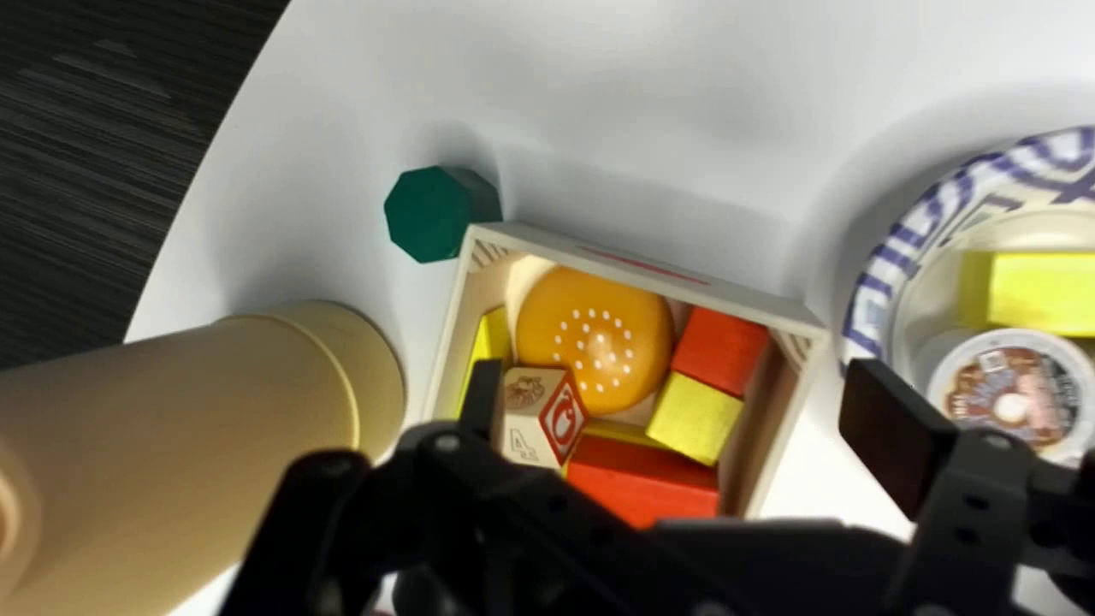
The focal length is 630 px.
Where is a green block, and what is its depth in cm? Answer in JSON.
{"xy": [442, 199], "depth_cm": 24.3}
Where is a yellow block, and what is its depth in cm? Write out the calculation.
Location: (697, 411)
Opposite edges: (658, 402), (728, 435)
Apparent size = √((728 − 658)² + (435 − 402)²) = 77 px
True size ≈ 3.0 cm
Distance = focal length × true size ÷ apparent size = 630 × 3.0 ÷ 77 = 24.5 cm
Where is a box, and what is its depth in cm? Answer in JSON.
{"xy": [511, 251], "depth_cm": 24.5}
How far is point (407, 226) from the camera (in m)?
0.248
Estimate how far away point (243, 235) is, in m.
0.314
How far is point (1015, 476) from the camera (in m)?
0.103
